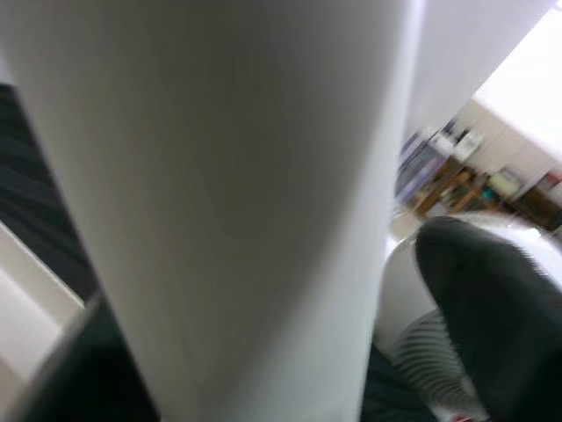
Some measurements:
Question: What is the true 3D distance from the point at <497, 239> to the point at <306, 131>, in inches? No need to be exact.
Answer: 2 in

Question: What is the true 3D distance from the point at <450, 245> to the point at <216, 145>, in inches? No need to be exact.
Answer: 2 in

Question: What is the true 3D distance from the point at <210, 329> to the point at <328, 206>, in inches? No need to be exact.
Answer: 1 in

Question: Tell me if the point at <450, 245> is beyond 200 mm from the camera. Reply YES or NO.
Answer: NO

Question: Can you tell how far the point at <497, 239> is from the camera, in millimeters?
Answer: 73 mm

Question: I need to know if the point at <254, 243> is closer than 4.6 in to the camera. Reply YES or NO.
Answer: YES

